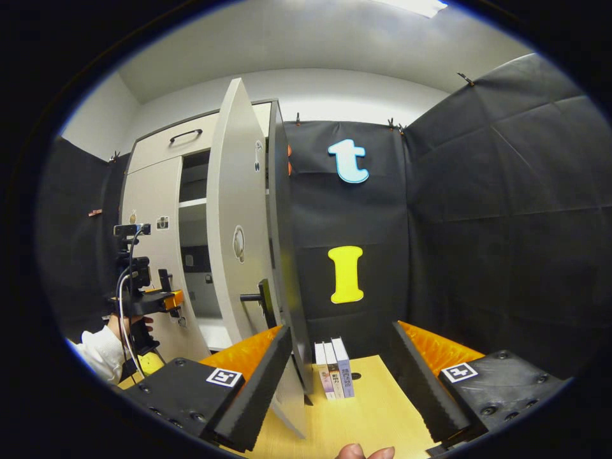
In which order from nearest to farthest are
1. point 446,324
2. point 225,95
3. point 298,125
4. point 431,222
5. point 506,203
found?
point 225,95 → point 506,203 → point 446,324 → point 431,222 → point 298,125

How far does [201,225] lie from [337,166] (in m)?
0.669

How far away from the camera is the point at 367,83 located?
1.050 metres

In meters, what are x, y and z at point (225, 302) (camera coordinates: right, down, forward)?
(-0.087, 0.085, 0.192)

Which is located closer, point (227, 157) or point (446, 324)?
point (227, 157)

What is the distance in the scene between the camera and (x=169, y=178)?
16.82 inches

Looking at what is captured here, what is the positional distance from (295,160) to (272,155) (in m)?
0.531

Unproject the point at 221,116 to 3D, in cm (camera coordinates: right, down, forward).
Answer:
(-11.5, -16.3, 20.9)

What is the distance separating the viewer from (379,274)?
0.882 meters

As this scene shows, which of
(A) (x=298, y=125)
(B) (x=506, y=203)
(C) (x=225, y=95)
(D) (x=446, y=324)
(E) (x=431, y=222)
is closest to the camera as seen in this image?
(C) (x=225, y=95)

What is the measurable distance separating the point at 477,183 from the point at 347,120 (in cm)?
80.0

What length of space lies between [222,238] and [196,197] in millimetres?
628

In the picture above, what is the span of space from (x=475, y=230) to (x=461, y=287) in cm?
24.3

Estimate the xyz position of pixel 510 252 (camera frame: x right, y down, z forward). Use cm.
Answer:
(58.5, 7.4, 36.6)

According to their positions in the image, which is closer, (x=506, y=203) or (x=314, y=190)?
(x=506, y=203)

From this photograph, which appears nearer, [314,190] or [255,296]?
[255,296]

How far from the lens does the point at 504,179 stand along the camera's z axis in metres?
0.382

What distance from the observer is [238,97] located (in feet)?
0.742

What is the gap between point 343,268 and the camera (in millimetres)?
879

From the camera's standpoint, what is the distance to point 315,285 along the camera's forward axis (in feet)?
2.841

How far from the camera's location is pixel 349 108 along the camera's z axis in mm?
1006

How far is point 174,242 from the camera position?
408 mm

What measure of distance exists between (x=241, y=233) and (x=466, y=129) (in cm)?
83.1
